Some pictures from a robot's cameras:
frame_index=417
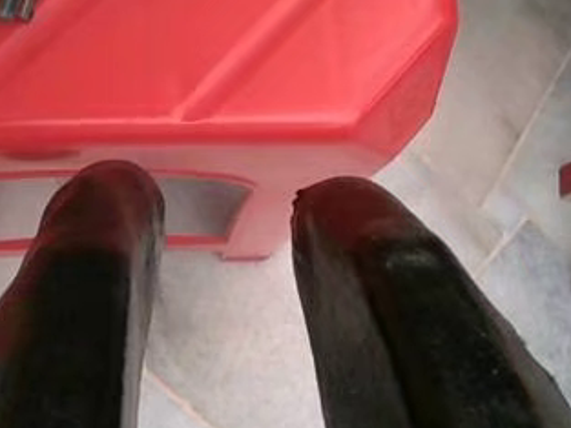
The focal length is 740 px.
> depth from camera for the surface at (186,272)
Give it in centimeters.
64 cm
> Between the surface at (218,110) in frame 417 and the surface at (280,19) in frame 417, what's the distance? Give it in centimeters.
3 cm
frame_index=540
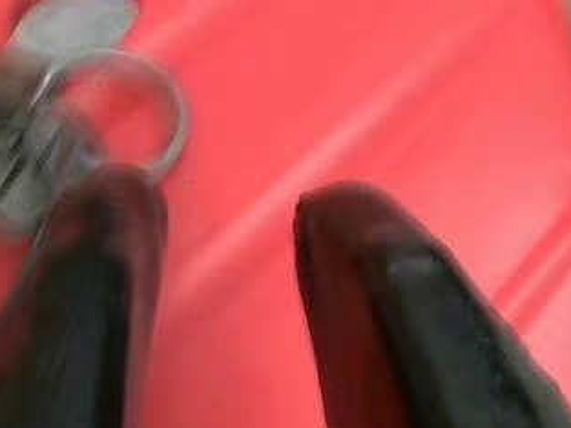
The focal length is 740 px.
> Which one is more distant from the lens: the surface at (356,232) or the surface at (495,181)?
the surface at (495,181)
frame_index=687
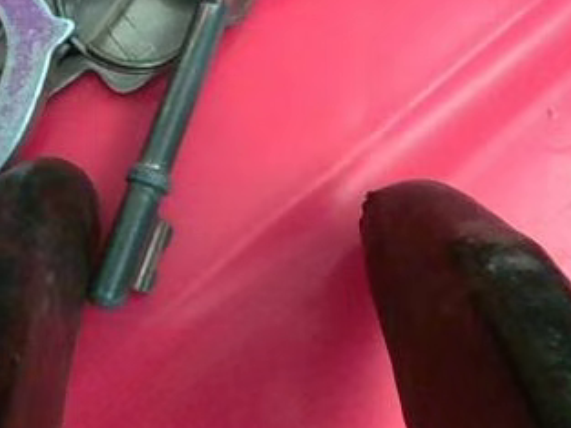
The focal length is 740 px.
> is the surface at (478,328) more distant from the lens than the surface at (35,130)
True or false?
false
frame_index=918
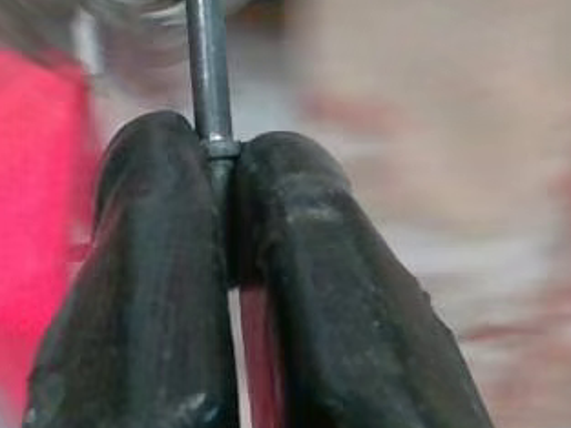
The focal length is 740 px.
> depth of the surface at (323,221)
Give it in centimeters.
7 cm
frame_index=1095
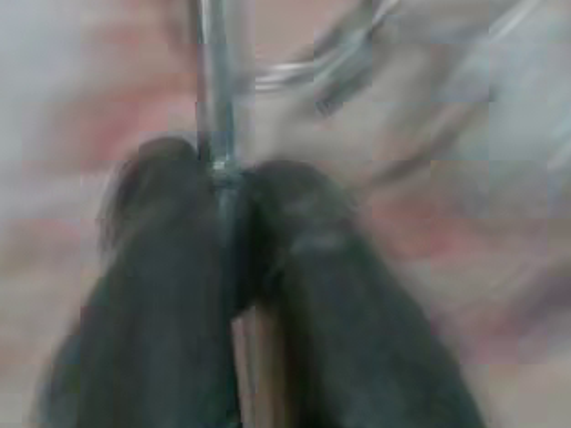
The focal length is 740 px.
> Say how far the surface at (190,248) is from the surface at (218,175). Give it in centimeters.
3 cm
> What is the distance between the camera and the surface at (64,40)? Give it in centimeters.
18 cm
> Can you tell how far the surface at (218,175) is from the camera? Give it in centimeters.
10 cm
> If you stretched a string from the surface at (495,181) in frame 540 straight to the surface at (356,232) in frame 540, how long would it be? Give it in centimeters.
9 cm
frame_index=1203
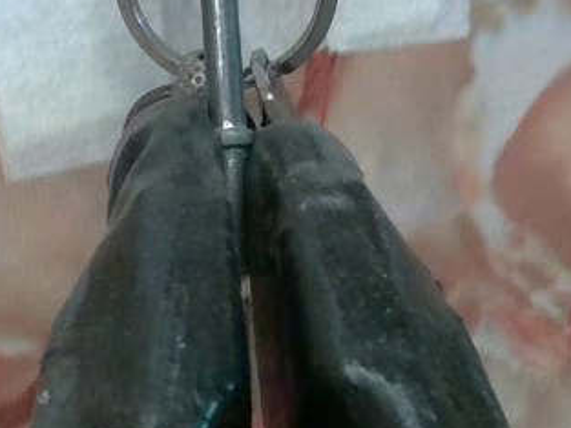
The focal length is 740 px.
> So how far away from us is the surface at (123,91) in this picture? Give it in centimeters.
13 cm
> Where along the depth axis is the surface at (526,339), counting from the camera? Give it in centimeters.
20 cm
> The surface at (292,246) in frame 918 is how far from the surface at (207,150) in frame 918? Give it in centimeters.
3 cm
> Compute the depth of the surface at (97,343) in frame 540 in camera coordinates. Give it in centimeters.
6 cm
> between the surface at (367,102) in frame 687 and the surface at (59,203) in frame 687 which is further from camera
the surface at (367,102) in frame 687
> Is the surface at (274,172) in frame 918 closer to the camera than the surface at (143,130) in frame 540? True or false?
true
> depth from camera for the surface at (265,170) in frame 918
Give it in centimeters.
8 cm
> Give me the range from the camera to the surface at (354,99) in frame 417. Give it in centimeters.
22 cm
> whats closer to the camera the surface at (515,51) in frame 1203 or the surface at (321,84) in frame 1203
the surface at (321,84) in frame 1203
